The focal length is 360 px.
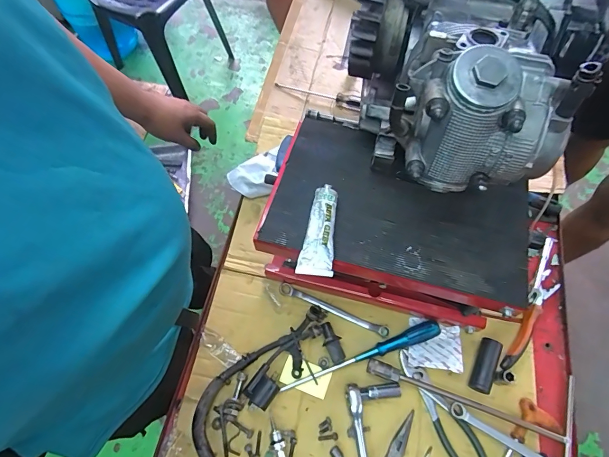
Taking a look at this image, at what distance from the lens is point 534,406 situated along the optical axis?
0.514 meters

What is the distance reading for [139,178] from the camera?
0.961 ft

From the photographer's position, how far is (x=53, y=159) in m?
0.221

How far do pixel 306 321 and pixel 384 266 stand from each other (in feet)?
0.538

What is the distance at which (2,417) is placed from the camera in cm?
19.3

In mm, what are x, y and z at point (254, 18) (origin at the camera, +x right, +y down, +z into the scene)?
(-275, -1172, 2060)

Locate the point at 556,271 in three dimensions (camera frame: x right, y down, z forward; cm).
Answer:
(44.7, 7.7, 62.5)

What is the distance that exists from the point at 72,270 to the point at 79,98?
0.378 feet

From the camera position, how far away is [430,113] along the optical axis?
0.295 metres

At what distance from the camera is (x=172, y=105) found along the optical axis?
0.599 metres

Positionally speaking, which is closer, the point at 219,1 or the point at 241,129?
the point at 241,129

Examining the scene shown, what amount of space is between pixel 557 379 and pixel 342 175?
46.5 cm

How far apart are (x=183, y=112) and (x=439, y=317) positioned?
1.738 ft

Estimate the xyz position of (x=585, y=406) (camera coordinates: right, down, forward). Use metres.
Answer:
(0.930, 0.590, 1.150)

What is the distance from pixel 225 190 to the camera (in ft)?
5.006

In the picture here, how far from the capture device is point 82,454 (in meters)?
0.405

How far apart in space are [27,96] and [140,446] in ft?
4.090

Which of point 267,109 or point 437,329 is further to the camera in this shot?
point 267,109

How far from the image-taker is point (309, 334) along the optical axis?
1.857 feet

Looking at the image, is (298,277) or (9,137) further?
(298,277)

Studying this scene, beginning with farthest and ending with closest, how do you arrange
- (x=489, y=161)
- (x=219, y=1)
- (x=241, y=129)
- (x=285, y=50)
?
1. (x=219, y=1)
2. (x=241, y=129)
3. (x=285, y=50)
4. (x=489, y=161)

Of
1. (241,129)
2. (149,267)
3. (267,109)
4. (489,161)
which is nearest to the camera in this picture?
(149,267)

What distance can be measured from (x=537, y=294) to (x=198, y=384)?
22.16 inches
